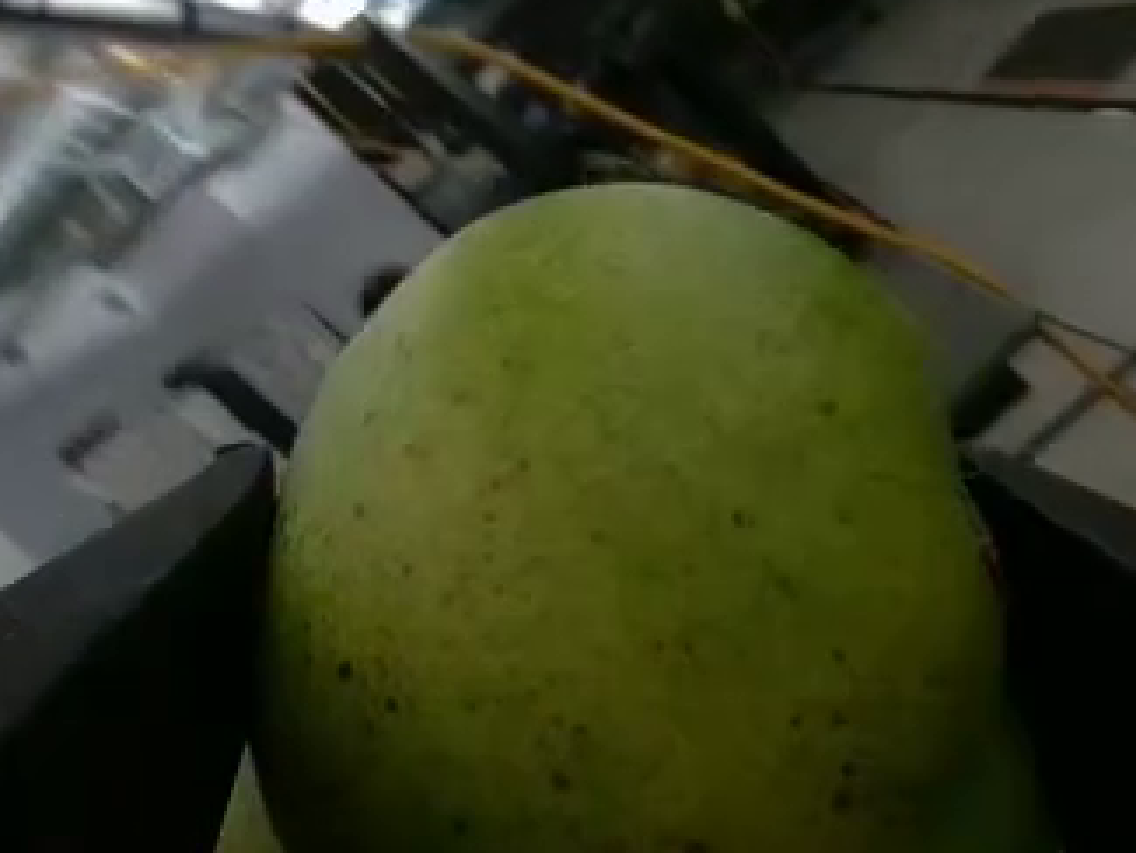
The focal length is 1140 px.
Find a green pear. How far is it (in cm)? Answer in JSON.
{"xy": [623, 533], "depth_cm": 7.8}
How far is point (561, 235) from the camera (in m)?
0.092
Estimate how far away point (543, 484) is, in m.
0.079
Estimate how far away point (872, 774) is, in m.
0.075
